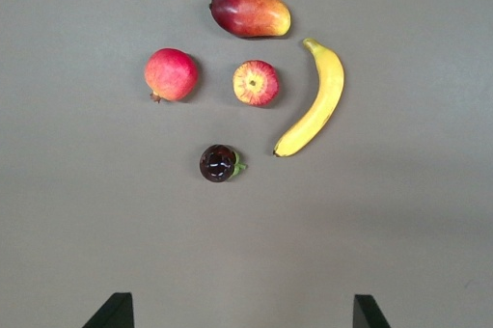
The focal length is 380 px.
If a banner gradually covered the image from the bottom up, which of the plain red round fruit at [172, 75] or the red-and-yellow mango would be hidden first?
the plain red round fruit
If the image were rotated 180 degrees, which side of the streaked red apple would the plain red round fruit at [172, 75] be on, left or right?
right
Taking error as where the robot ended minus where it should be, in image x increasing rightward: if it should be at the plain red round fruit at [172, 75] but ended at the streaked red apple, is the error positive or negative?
positive
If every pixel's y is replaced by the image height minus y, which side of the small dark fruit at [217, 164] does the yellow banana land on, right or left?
right
